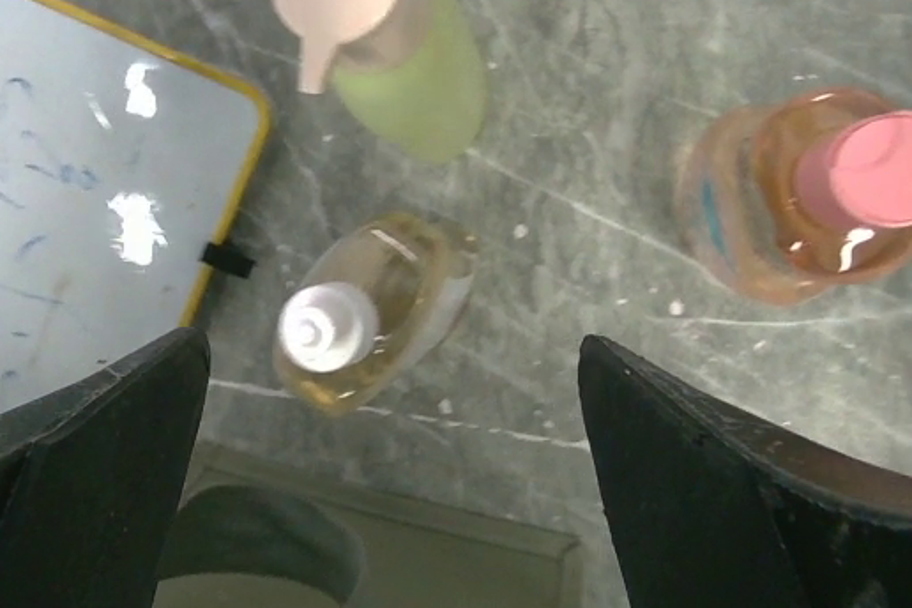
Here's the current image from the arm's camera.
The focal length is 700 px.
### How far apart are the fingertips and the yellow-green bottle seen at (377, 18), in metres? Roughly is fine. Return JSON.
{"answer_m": 0.13}

